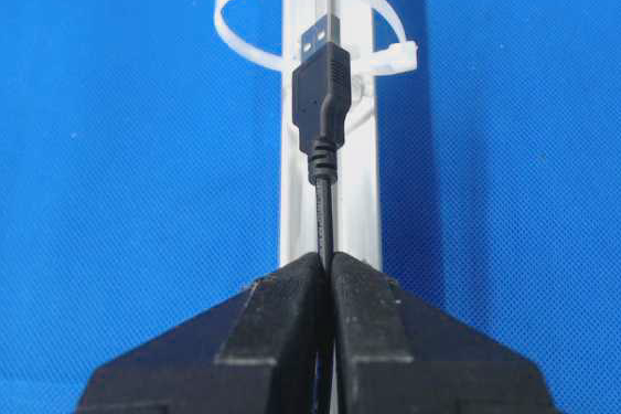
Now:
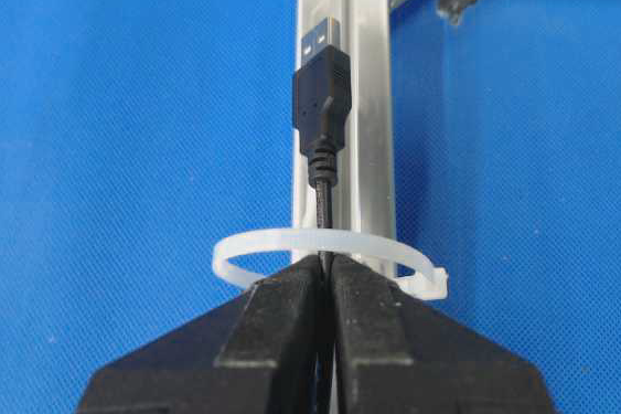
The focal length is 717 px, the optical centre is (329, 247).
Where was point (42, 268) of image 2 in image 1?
[63, 80]
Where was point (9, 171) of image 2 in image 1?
[31, 1]
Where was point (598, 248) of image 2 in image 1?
[555, 60]
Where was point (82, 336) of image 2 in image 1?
[100, 133]
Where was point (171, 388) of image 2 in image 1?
on the gripper
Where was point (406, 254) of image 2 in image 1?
[377, 1]
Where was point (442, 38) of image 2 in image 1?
out of view
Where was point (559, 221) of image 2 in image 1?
[521, 38]
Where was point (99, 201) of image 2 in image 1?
[112, 25]
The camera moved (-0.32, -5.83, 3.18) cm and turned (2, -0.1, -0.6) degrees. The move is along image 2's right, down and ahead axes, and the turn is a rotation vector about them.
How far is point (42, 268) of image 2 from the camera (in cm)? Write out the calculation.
Match in image 1: (63, 80)
Lens distortion: small
With the camera's turn undone = (63, 80) rotated by (-2, 0.1, 0.6) degrees = (68, 104)
Parallax in y = 104 - 268 = -164 px
Pixels from centre = 104 - 247 = -143 px
Depth = (focal length × move down - pixels from centre × move ahead) / parallax = (717 × (-5.83) - (-143) × 3.18) / (-164) = (-4180.11 - (-454.74)) / (-164) = -3725.37 / (-164) = 22.7 cm
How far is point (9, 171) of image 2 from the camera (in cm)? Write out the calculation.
Match in image 1: (31, 1)
Lens distortion: small
With the camera's turn undone = (31, 1) rotated by (-2, 0.1, 0.6) degrees = (38, 26)
Parallax in y = 26 - 171 = -145 px
Pixels from centre = 26 - 247 = -221 px
Depth = (focal length × move down - pixels from centre × move ahead) / parallax = (717 × (-5.83) - (-221) × 3.18) / (-145) = (-4180.11 - (-702.78)) / (-145) = -3477.33 / (-145) = 24.0 cm
